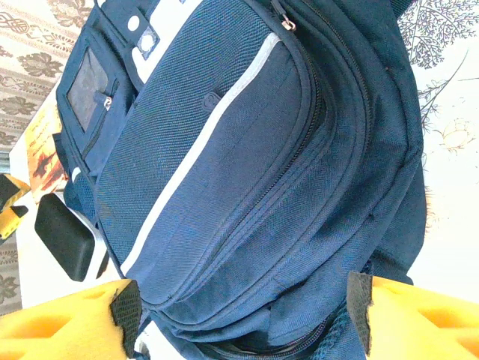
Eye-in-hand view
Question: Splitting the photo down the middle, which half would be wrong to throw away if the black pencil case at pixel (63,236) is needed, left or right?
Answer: left

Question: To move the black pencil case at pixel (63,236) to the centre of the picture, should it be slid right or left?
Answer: right

